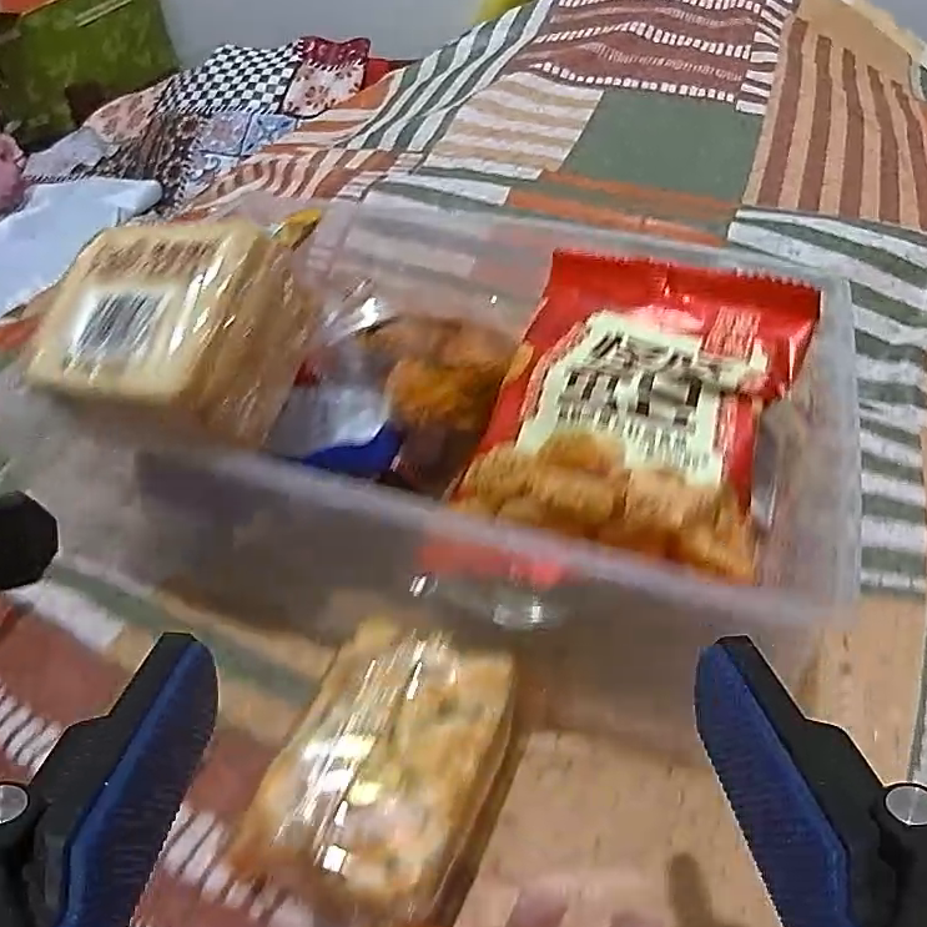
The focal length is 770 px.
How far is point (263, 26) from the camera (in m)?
1.592
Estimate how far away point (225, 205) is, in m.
0.463
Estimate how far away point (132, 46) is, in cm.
150.9
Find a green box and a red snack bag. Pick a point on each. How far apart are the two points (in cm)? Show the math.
Green box: at (101, 36), depth ≈ 140.8 cm
Red snack bag: at (643, 379), depth ≈ 19.6 cm
Gap across the image ≈ 123.3 cm
Depth gap = 140.8 − 19.6 = 121.2 cm
Straight-line distance = √(gap across the image² + depth gap²) = √(123.3² + 121.2²) = 172.9 cm
